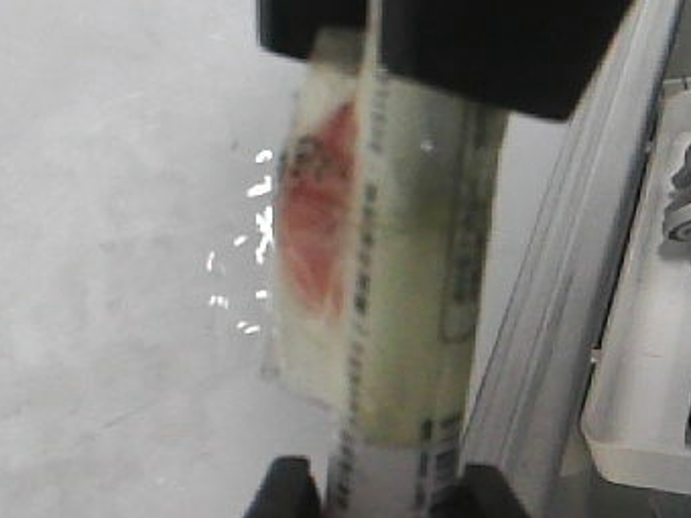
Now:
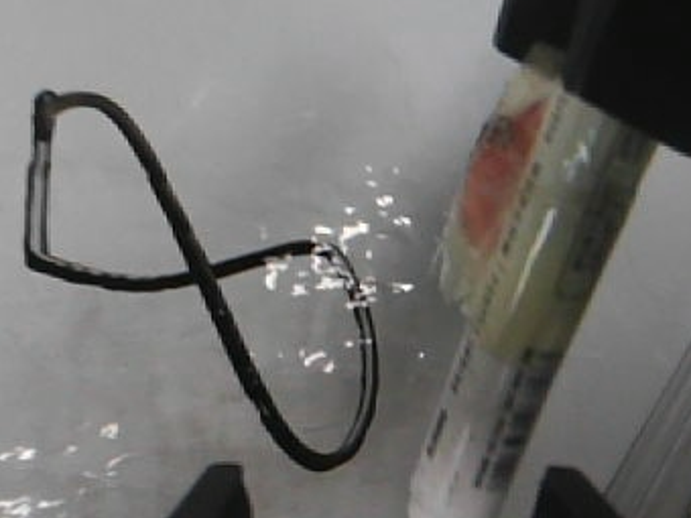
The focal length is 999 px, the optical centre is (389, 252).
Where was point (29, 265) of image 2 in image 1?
out of view
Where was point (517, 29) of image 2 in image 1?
moved
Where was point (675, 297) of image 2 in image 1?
[515, 163]
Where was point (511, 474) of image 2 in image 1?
moved
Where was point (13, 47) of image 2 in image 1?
out of view
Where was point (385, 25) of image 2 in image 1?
out of view
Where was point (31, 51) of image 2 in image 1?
out of view
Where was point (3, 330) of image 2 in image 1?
out of view
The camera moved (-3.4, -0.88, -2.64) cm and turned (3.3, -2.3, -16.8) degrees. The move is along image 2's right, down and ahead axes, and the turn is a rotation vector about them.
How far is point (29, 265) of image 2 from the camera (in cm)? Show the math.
Match in image 1: out of view, so can't triangulate
Estimated depth: about 18.1 cm
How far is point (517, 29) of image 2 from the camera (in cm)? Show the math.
Match in image 1: it moved, so can't triangulate
Estimated depth: about 14.2 cm
